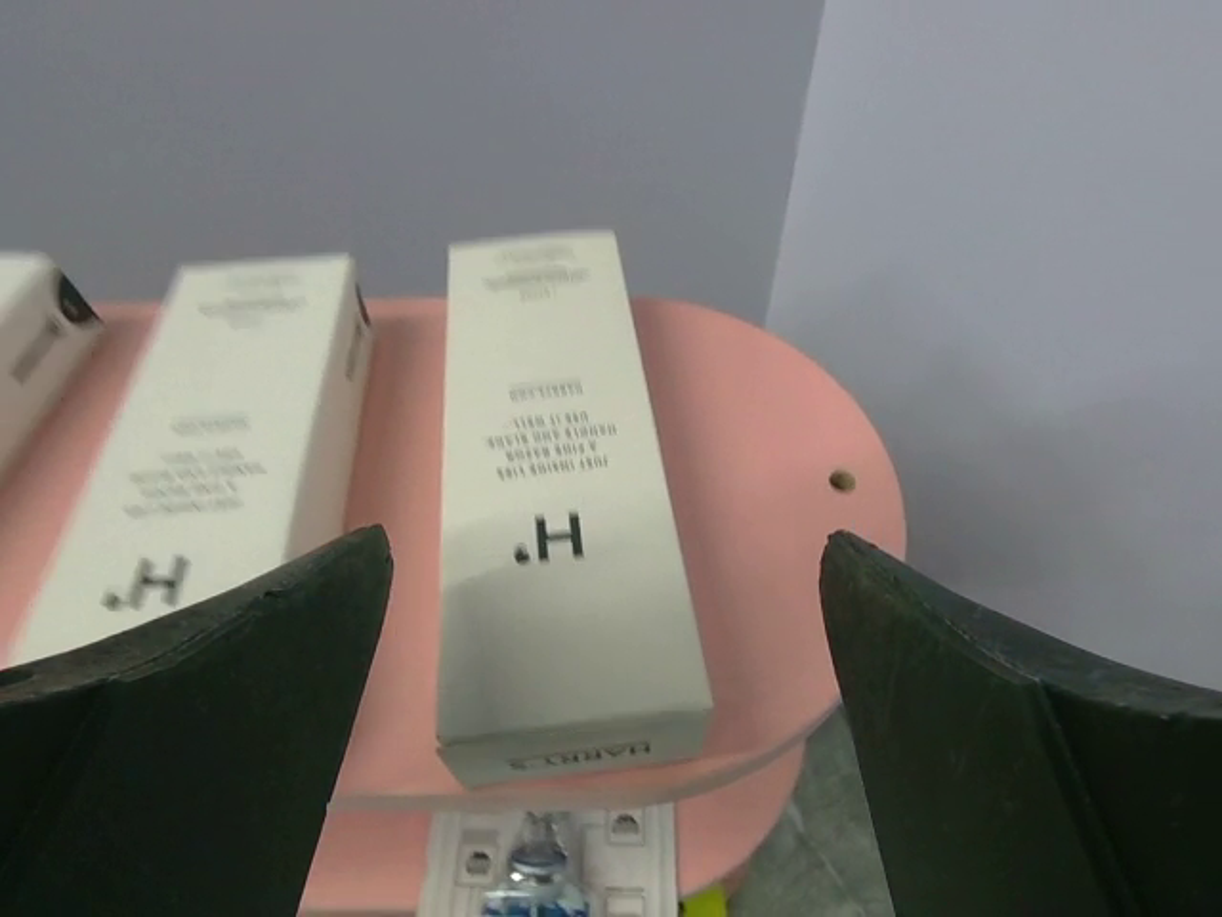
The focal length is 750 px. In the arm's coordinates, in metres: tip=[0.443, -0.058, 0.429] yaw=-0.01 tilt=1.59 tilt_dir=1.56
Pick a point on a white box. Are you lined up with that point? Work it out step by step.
White box: at (569, 673)
Spot straight below the gripper: (604, 603)
Offset right in the picture: about -0.007 m
Offset up in the picture: about -0.016 m
Picture right, in the arm's axes = (cos(yaw), sin(yaw)) = (cos(-0.01), sin(-0.01)) = (1.000, -0.010)
Picture up, in the arm's axes = (-sin(yaw), cos(yaw)) = (0.010, 1.000)
Move = offset right * picture right + offset up * picture up = -0.007 * (1.000, -0.010) + (-0.016) * (0.010, 1.000) = (-0.007, -0.016) m
New position = tip + move = (0.443, -0.058) + (-0.007, -0.016) = (0.436, -0.074) m
Length of the move = sqrt((-0.007)^2 + (-0.016)^2) = 0.017 m
Lined up (within 0.02 m)? 0.017 < 0.02, so yes
